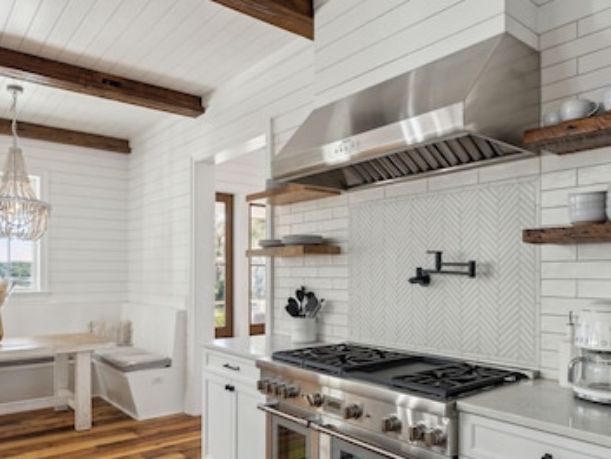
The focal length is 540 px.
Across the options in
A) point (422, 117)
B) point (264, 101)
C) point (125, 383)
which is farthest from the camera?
point (125, 383)

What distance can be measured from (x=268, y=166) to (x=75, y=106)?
233 centimetres

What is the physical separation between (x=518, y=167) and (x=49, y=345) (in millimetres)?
3925

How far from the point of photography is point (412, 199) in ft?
9.52

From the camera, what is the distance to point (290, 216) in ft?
12.7

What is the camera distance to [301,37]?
3.59 metres

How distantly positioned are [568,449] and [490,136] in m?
1.17

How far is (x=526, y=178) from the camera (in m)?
2.37

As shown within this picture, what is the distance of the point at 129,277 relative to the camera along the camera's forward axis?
20.8 feet

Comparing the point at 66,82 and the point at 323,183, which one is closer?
the point at 323,183

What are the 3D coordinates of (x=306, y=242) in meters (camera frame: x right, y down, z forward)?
(0.01, 0.09, 3.35)

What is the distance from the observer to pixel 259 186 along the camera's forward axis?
7.18 meters

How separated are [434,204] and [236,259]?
458cm

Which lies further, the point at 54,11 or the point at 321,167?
the point at 54,11

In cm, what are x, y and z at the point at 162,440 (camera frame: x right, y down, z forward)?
(-115, 171, 428)

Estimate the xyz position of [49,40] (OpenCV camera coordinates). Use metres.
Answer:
(-1.75, -1.27, 3.89)

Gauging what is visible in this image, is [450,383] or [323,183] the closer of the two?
[450,383]

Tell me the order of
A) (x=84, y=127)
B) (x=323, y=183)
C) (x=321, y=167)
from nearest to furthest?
(x=321, y=167)
(x=323, y=183)
(x=84, y=127)

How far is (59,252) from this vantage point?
592 cm

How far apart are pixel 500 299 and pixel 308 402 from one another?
1020 mm

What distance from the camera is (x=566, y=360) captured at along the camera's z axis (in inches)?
80.4

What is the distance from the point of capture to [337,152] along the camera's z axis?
8.50 ft

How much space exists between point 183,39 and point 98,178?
297cm
